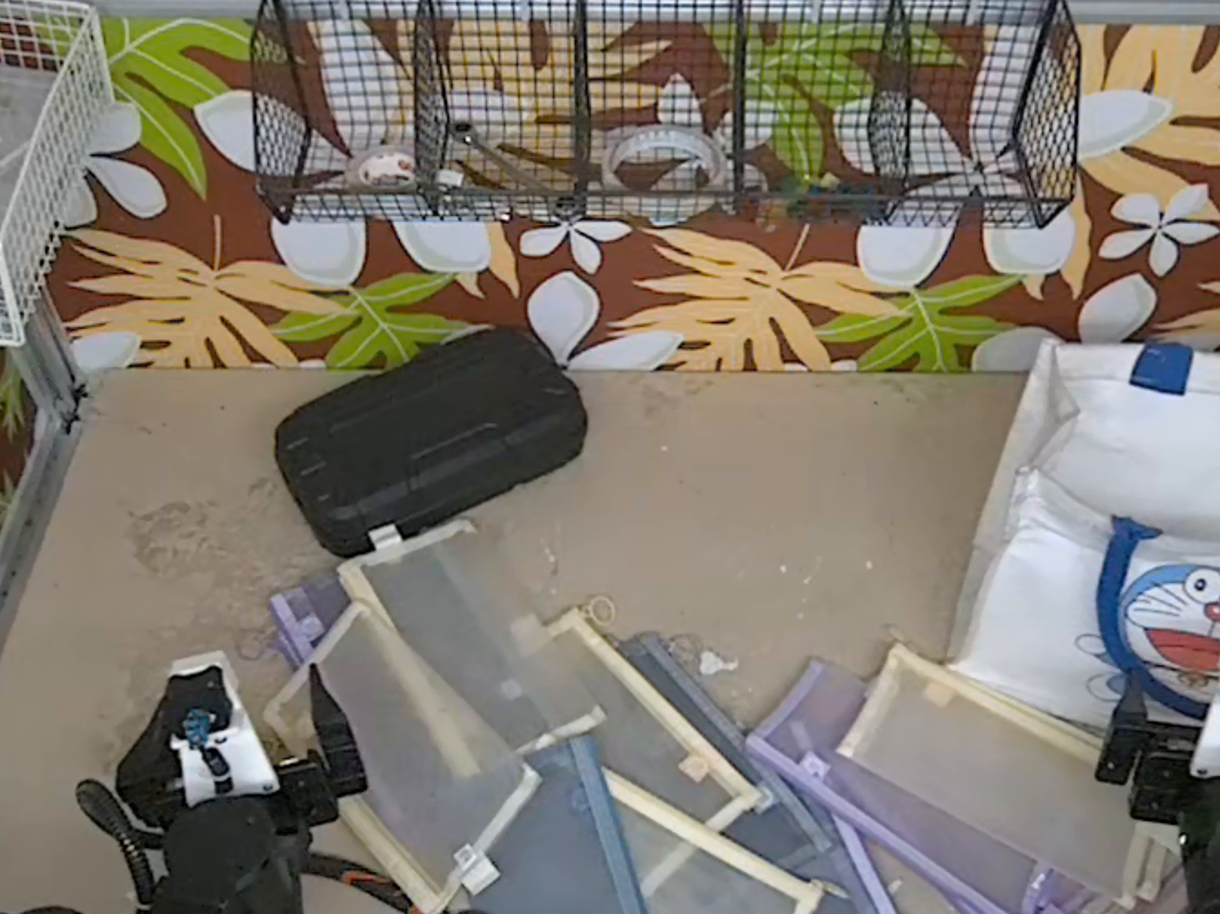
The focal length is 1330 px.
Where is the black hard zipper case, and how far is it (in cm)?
(499, 417), 112.8 cm
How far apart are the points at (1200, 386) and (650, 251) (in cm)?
46.5
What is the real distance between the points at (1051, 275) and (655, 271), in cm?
35.3
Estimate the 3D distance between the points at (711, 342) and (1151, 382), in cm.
42.5
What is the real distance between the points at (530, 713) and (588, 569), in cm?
16.3
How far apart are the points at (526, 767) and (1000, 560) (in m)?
0.359
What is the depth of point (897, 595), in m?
1.092
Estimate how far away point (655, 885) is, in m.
0.906
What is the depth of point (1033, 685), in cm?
102.3
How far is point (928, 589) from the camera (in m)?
1.094
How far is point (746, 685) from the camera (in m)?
1.031
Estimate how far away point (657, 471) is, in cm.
117.6
